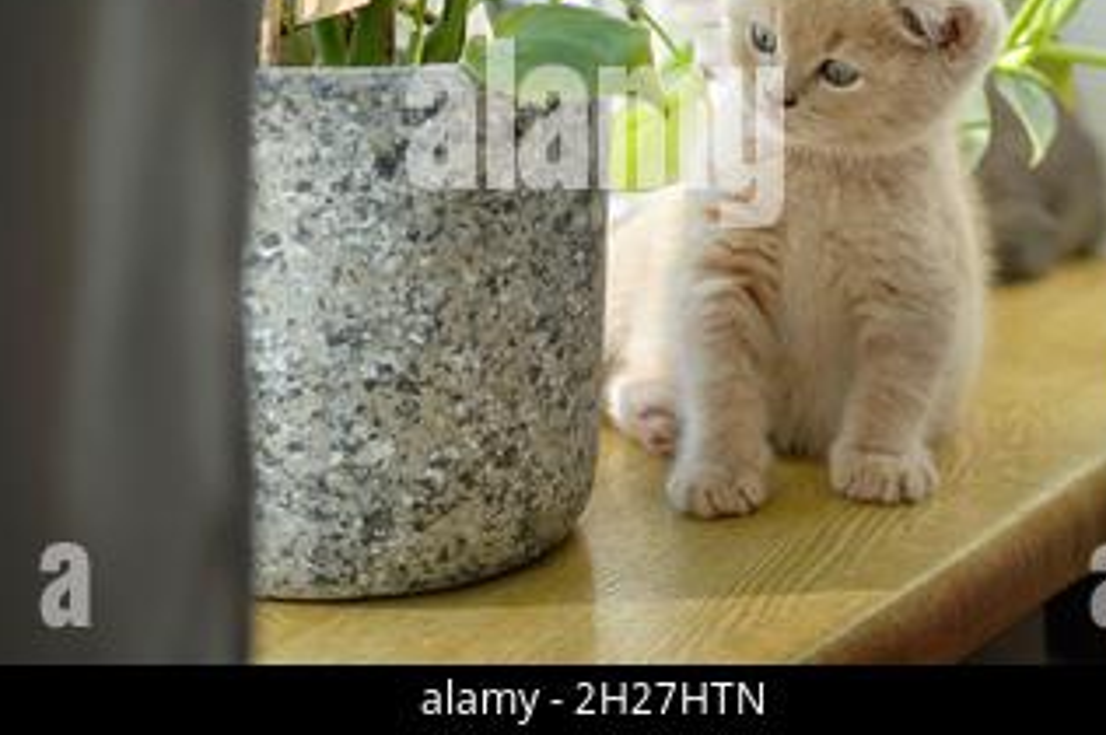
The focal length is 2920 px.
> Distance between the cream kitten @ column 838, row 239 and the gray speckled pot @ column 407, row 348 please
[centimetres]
I'd say 19.4 cm.
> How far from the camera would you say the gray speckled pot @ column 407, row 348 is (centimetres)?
Close to 85.9 cm.
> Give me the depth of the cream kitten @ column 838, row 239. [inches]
The camera is 39.1 in from the cream kitten @ column 838, row 239.
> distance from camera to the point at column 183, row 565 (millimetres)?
About 587 mm.
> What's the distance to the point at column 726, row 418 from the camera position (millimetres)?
The camera is 986 mm from the point at column 726, row 418.
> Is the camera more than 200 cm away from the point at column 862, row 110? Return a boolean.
False
